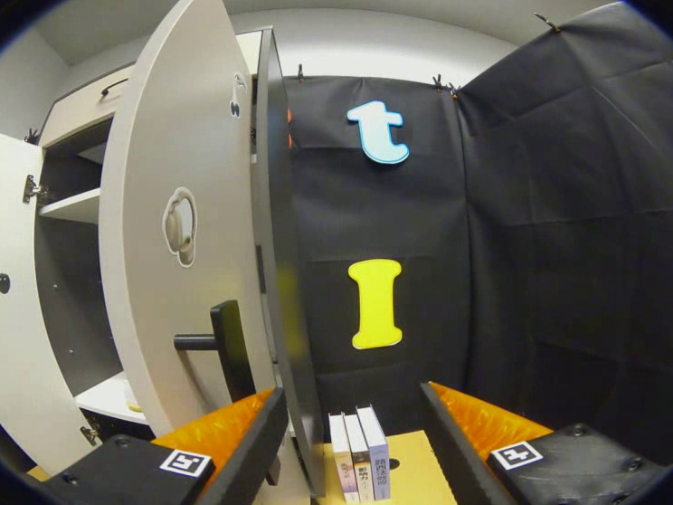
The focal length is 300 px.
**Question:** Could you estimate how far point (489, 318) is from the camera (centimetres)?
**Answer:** Depth: 85.5 centimetres.

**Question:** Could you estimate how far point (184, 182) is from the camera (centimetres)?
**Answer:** Depth: 16.1 centimetres.

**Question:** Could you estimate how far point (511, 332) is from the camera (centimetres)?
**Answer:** Depth: 74.8 centimetres.

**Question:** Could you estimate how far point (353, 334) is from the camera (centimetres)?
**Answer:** Depth: 90.1 centimetres.

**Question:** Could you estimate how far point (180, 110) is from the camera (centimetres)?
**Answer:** Depth: 14.4 centimetres.

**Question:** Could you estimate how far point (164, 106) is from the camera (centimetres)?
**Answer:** Depth: 12.2 centimetres.

